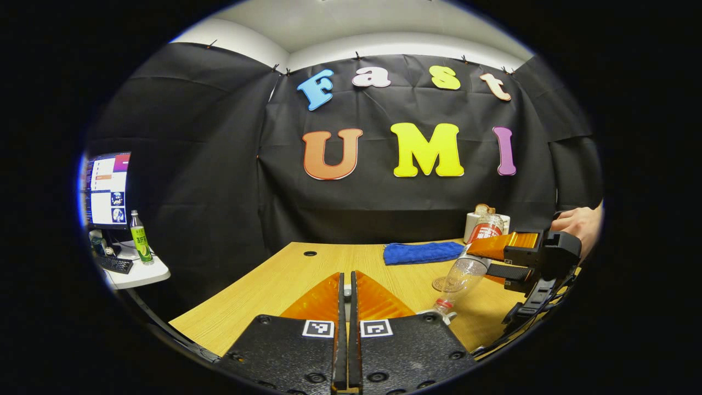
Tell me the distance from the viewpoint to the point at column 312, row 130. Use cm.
84.8
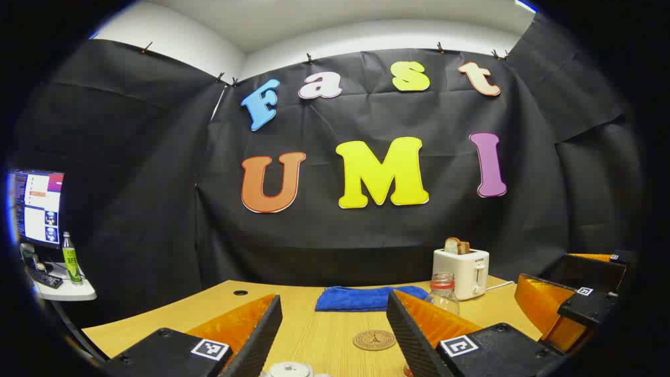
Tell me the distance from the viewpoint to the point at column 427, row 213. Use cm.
71.6
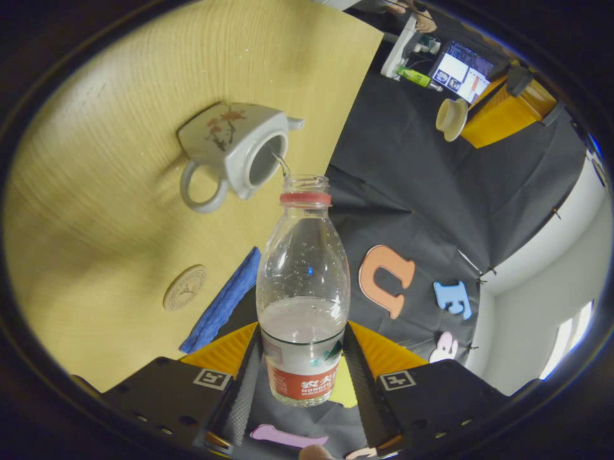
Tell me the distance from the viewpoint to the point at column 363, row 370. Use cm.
7.5
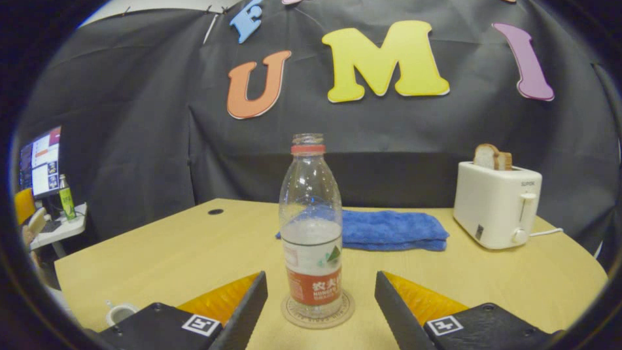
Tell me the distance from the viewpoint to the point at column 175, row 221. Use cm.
56.6
